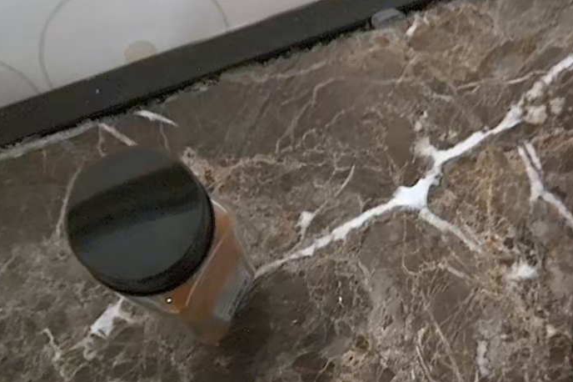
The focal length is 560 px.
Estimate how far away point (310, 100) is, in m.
0.304
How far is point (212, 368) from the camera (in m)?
0.265
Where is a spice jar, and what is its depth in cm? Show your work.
Location: (144, 232)
Opposite edges: (123, 297), (197, 177)
Size in pixels = sqrt((197 - 123)^2 + (297 - 177)^2) = 141 px
True size ≈ 4.1 cm
Distance = focal length * true size / size in pixels = 560 * 4.1 / 141 = 16.3 cm
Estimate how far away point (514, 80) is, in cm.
31.7
